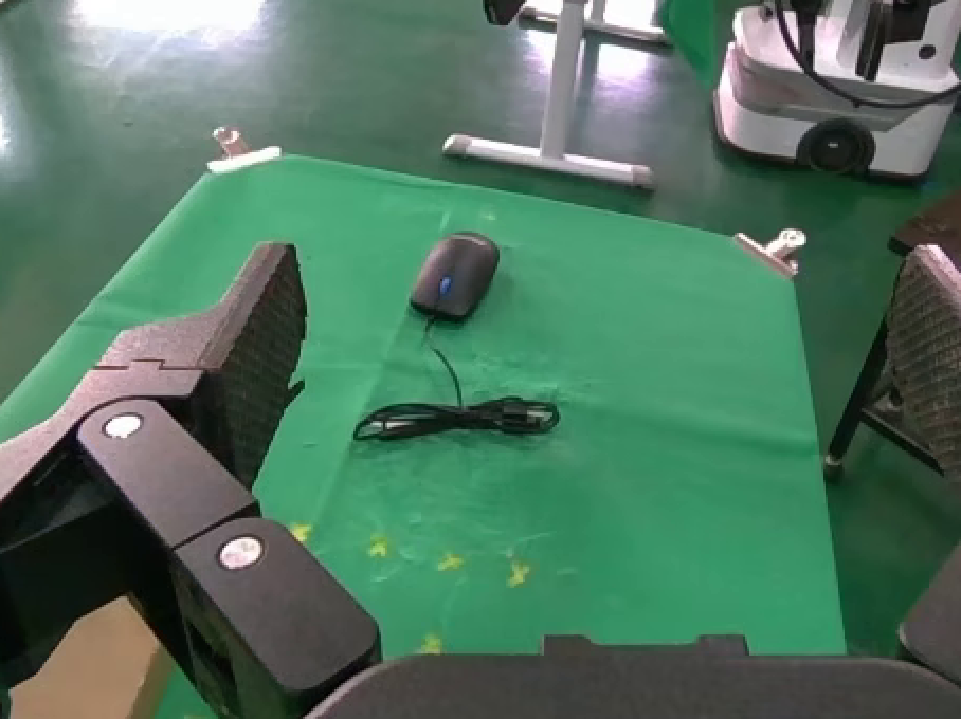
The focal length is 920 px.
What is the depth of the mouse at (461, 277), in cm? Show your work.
Actual span ≈ 6.0 cm
Edges: (423, 262), (488, 289)
Span in the image = sqrt((488 - 423)^2 + (289 - 262)^2) = 70 px
Distance from the camera = focal length * actual span / span in the image = 920 * 6.0 / 70 = 78.9 cm
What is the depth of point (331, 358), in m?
0.72
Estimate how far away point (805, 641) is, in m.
0.55
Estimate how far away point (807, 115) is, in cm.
222.8
